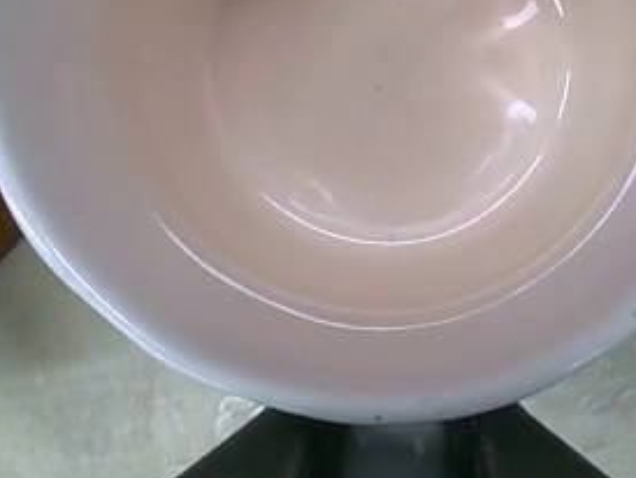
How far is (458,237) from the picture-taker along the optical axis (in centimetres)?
12.8

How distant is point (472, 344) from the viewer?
10.5cm

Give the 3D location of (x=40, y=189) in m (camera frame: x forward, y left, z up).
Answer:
(0.102, 0.030, 0.005)

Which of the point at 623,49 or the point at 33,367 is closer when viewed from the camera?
the point at 623,49

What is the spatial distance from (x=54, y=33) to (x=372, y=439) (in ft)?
0.197

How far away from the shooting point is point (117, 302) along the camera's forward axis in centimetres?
9.9

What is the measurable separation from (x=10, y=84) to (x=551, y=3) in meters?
0.073

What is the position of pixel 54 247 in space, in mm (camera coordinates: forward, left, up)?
(99, 28, -1)

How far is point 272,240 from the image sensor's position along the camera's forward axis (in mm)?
128

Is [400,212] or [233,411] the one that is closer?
[400,212]

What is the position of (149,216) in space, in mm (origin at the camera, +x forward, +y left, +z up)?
(116, 21, 3)

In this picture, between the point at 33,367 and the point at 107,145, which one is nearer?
the point at 107,145

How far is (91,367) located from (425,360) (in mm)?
144

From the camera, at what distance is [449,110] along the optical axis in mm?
134

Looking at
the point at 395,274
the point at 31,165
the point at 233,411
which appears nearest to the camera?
the point at 31,165

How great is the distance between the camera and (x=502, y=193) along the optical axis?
0.129 m

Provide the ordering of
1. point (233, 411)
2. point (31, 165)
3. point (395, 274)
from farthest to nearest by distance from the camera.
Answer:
point (233, 411), point (395, 274), point (31, 165)

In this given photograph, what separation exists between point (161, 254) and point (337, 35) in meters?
0.045

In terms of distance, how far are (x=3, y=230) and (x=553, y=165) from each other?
14.0 cm

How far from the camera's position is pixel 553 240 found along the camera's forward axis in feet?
0.385

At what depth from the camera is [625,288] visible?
9.5 cm

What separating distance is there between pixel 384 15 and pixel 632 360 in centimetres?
10.8

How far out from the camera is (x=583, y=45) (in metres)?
0.124
